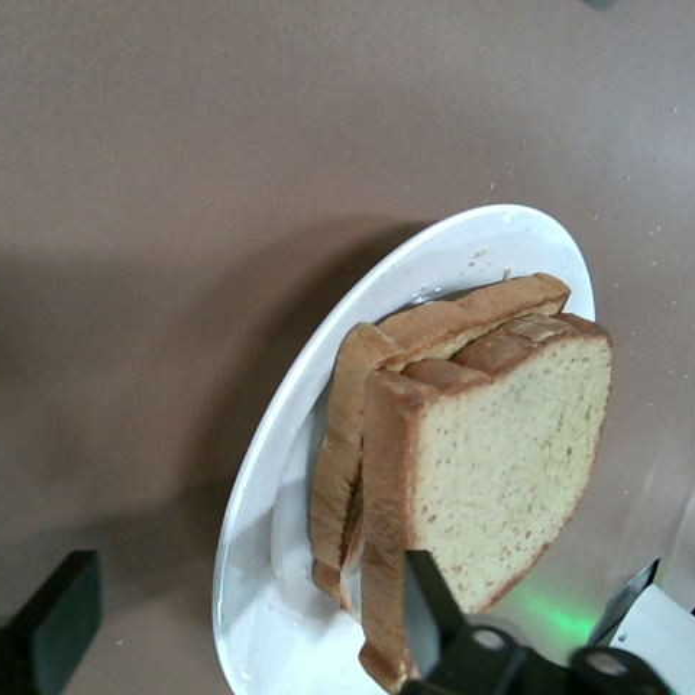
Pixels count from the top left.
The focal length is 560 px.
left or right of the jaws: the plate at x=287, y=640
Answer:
Right.
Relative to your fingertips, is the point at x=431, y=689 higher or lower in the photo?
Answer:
Lower.
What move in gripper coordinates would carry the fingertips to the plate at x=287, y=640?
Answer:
Right: 0.010 m, then down: 0.052 m, then forward: 0.045 m.
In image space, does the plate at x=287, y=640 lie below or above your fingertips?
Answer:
Below.
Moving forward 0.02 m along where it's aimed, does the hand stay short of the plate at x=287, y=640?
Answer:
Yes.
